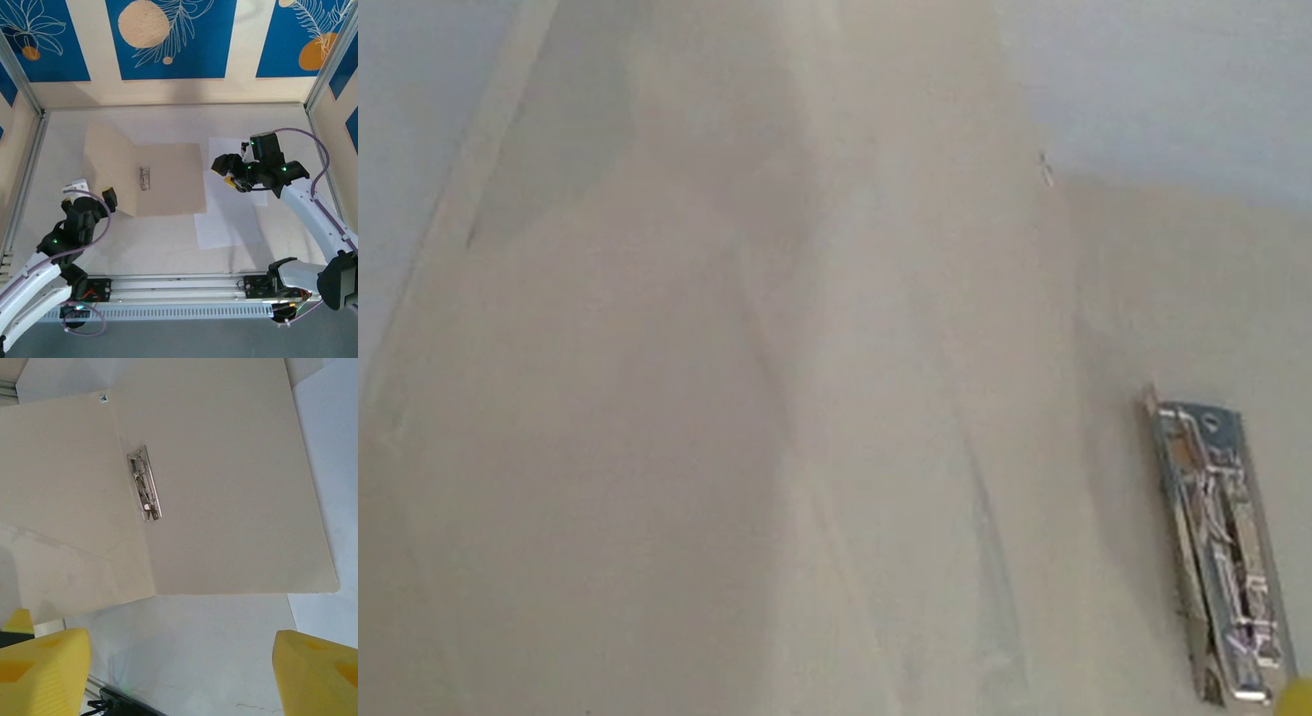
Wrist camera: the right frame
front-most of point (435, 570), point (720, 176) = point (435, 570)
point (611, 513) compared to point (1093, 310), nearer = point (611, 513)
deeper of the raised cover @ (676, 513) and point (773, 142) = point (773, 142)
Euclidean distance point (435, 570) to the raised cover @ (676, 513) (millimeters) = 64
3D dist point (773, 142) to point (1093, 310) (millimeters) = 129
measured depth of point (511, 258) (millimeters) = 316
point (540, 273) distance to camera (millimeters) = 315
